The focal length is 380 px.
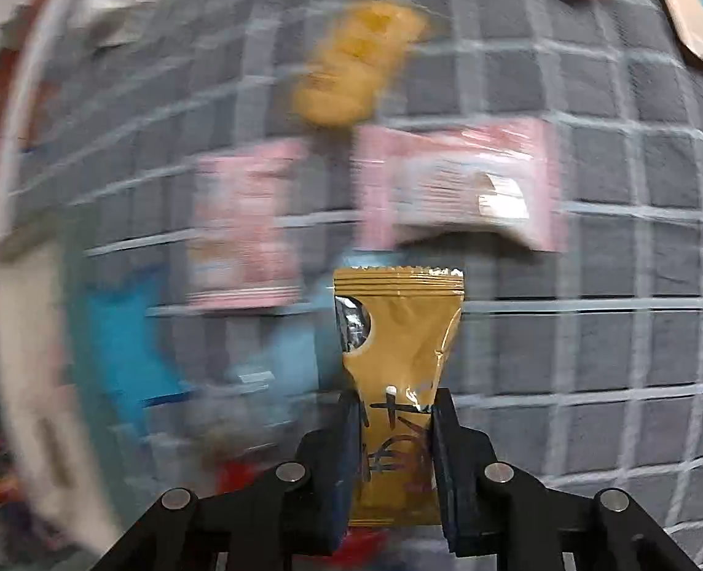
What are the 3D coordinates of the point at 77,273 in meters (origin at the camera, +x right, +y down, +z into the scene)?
(-0.220, -0.012, 0.245)

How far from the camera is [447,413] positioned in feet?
0.32

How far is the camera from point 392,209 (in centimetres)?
15.6

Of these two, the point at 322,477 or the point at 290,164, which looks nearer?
the point at 322,477

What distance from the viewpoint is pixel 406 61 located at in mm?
161

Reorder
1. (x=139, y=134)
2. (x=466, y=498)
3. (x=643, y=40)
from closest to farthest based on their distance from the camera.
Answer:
(x=466, y=498) → (x=643, y=40) → (x=139, y=134)

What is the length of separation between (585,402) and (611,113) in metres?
0.14

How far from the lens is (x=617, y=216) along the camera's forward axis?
13.5 centimetres

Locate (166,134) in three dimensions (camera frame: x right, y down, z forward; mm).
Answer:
(-122, -98, 211)

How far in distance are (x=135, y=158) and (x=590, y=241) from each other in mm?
274

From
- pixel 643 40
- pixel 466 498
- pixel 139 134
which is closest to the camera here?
pixel 466 498

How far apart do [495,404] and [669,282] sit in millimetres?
101

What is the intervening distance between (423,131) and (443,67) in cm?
3.6

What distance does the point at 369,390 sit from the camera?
0.11 metres

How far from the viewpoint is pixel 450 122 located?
0.16 metres

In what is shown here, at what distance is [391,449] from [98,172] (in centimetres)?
28.4

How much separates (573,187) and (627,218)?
2.9 centimetres

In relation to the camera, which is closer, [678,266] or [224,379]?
[678,266]

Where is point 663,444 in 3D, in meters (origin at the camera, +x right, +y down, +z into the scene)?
(0.154, 0.079, 0.128)

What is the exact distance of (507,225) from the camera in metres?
0.14

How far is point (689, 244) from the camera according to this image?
12.3cm

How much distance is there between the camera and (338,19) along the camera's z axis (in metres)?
0.17

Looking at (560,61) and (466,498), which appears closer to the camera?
(466,498)
